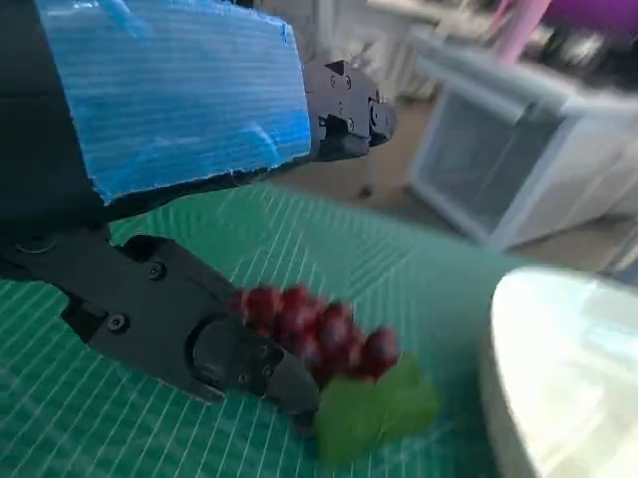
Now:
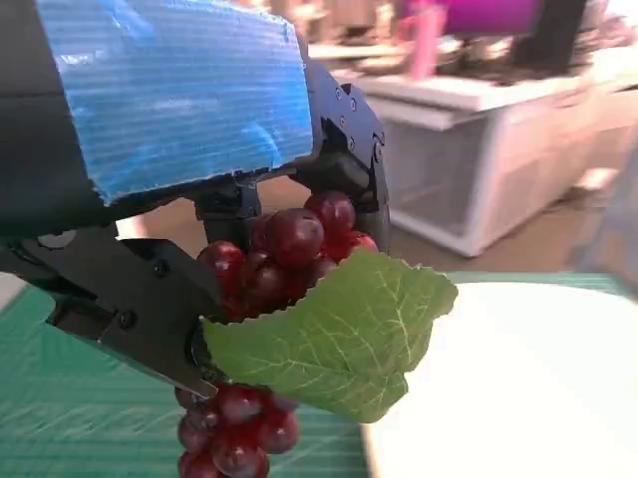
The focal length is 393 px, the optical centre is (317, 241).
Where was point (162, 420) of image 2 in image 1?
hidden
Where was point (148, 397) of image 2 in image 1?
hidden
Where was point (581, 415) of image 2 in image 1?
out of view
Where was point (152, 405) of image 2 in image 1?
hidden
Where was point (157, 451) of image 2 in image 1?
hidden
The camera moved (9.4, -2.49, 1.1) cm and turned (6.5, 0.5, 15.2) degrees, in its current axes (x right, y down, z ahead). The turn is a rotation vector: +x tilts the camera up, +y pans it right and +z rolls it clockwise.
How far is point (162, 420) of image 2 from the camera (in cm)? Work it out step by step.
In image 1: hidden, so can't triangulate
Estimated depth ≈ 26.3 cm
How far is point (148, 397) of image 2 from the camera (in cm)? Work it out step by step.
In image 1: hidden, so can't triangulate
Estimated depth ≈ 28.0 cm
